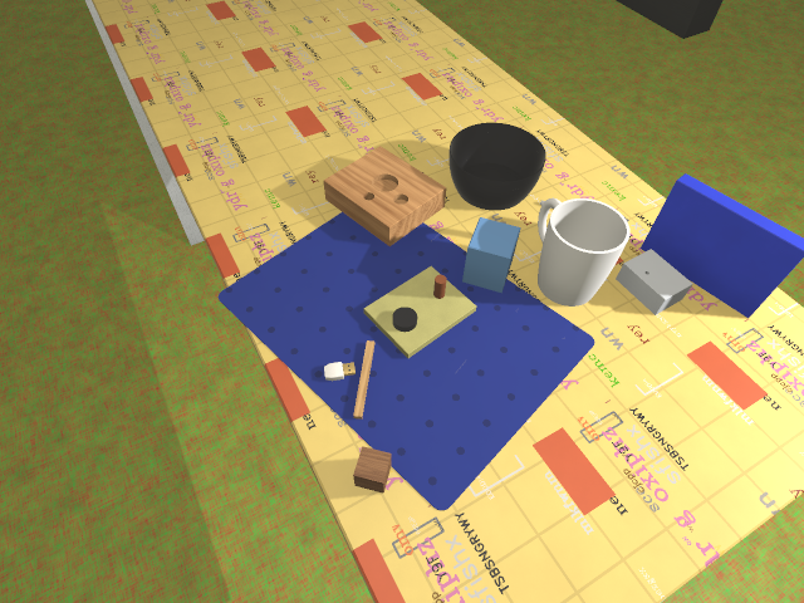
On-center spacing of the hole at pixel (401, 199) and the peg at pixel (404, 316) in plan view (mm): 167
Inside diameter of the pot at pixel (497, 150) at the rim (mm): 119
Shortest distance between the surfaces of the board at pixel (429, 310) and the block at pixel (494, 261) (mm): 16
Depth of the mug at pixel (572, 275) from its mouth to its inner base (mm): 92
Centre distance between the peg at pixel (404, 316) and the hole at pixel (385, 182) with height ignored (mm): 199
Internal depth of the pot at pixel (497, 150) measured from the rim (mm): 55
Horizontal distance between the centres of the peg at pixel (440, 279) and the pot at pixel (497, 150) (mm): 209
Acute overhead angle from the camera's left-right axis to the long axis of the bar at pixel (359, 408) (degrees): 84
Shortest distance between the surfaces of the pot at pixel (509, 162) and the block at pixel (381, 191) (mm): 18
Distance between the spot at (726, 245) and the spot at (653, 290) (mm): 86
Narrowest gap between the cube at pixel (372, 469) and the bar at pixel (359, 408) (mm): 38
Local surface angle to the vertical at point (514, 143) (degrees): 10
